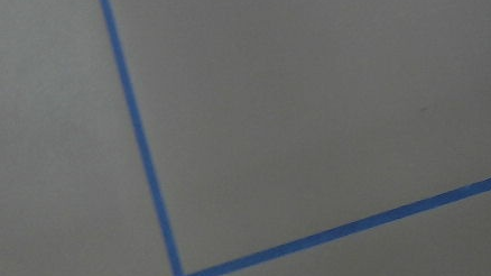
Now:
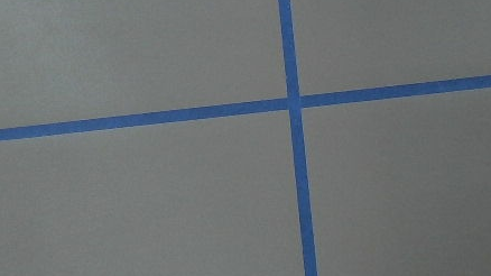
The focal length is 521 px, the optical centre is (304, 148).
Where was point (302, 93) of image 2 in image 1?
[185, 272]
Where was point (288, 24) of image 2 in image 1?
[164, 211]
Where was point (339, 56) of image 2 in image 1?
[212, 232]
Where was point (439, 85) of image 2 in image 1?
[304, 241]
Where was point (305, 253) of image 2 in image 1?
out of view
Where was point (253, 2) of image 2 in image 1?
[132, 198]
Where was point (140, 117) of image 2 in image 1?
out of view
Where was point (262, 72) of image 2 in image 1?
[149, 259]
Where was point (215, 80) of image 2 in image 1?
[110, 274]
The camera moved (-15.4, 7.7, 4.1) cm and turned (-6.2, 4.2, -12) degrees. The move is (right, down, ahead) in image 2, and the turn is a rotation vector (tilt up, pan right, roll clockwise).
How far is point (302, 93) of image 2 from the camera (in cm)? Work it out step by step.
Match in image 1: (185, 272)
Lens distortion: small
With the camera's turn undone = (185, 272) rotated by (6.2, -4.2, 12) degrees = (129, 185)
Parallax in x = 129 − 302 = -173 px
Pixels from centre = 129 − 304 = -175 px
Depth = (focal length × move right − pixels from centre × move ahead) / parallax = (521 × (-15.4) − (-175) × 4.1) / (-173) = (-8023.4 − (-717.5)) / (-173) = -7305.9 / (-173) = 42.2 cm
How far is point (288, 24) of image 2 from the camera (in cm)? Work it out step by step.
Match in image 1: (164, 211)
Lens distortion: small
With the camera's turn undone = (164, 211) rotated by (6.2, -4.2, 12) degrees = (119, 120)
Parallax in x = 119 − 288 = -169 px
Pixels from centre = 119 − 304 = -185 px
Depth = (focal length × move right − pixels from centre × move ahead) / parallax = (521 × (-15.4) − (-185) × 4.1) / (-169) = (-8023.4 − (-758.5)) / (-169) = -7264.9 / (-169) = 43.0 cm
